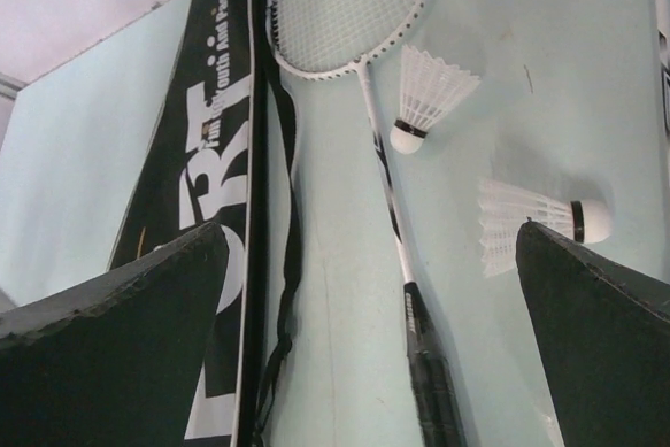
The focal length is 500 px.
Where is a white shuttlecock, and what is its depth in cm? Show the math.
Position in the image: (439, 84)
Edges: (400, 150), (443, 61)
Apparent size = √((443 - 400)² + (150 - 61)²) = 99 px
Actual size ≈ 7.5 cm
Depth = focal length × actual size / apparent size = 500 × 7.5 / 99 = 37.9 cm
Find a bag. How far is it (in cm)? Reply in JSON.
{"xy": [202, 183], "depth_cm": 50.5}
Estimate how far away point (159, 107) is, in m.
0.618
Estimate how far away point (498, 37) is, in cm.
39.4
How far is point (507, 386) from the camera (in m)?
0.304
